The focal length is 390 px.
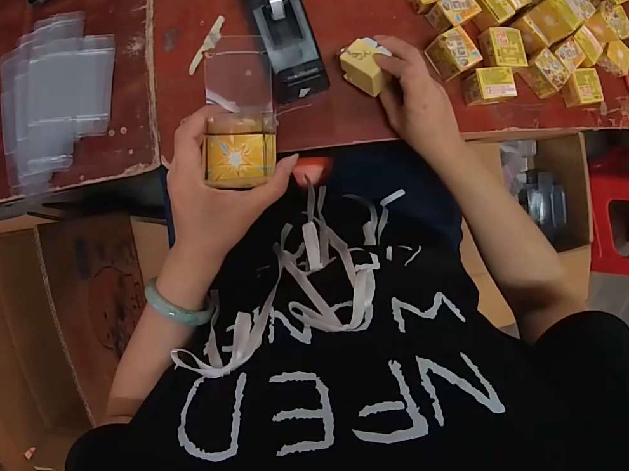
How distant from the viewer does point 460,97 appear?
41.6cm

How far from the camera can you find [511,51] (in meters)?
0.38

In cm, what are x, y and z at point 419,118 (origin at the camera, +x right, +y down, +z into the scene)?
(10.2, -11.2, 35.5)

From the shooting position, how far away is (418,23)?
40.2 cm

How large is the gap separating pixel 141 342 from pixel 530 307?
388 millimetres

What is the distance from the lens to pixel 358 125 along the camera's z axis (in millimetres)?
416

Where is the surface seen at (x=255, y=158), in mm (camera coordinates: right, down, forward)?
(-50, -64, 318)

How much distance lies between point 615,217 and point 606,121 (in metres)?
1.06

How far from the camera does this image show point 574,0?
31.4cm

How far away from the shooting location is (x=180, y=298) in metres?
0.32

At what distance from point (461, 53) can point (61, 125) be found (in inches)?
18.13

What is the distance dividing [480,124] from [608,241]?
0.84 meters

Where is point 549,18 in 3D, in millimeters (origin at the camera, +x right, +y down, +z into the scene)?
(273, -246, 336)

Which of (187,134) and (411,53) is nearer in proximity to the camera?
(187,134)

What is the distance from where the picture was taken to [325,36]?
1.337ft

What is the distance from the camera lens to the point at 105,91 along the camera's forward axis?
388mm

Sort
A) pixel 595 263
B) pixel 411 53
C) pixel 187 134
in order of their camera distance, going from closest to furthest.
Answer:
1. pixel 187 134
2. pixel 411 53
3. pixel 595 263

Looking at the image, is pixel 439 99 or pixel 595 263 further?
pixel 595 263

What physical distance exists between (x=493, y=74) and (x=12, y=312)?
34.61 inches

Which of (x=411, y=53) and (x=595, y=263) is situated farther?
(x=595, y=263)

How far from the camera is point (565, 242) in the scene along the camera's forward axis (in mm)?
899

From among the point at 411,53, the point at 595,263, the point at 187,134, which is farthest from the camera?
the point at 595,263

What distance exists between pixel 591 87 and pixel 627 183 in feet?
2.50
